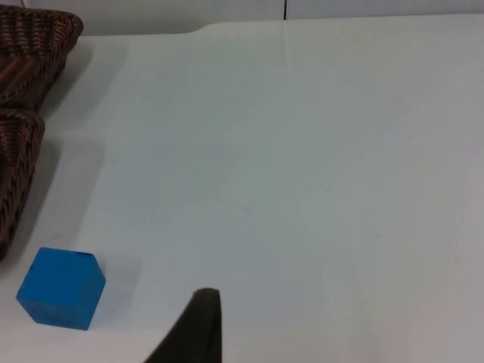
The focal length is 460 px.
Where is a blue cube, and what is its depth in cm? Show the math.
Position in the image: (59, 293)
Edge pixels: (23, 281), (100, 294)
Apparent size = sqrt((100 - 23)**2 + (294 - 281)**2) = 78 px
Real size ~ 6.5 cm
Depth = focal length * real size / apparent size = 460 * 6.5 / 78 = 38.3 cm
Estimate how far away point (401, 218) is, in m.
0.475
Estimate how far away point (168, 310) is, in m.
0.417
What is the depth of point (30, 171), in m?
0.459
